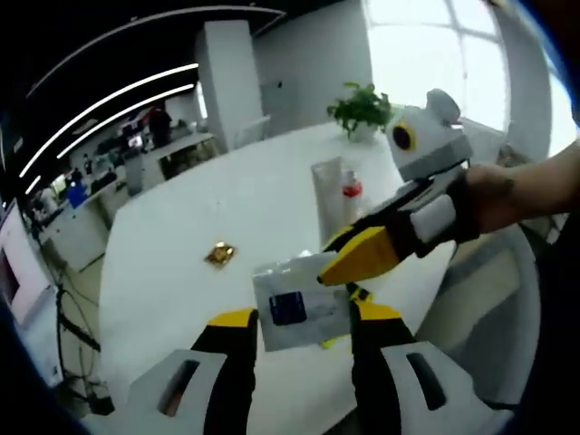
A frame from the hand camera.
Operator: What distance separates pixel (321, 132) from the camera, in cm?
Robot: About 122.6 centimeters.
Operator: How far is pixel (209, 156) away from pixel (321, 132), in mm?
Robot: About 2546 millimeters.
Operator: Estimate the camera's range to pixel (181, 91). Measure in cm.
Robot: About 372.9 centimeters.
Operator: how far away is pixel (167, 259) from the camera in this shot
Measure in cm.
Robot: About 40.2 centimeters.
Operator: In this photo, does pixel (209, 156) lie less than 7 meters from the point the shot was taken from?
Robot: Yep.
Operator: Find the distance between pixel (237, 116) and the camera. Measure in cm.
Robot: About 258.0 centimeters.
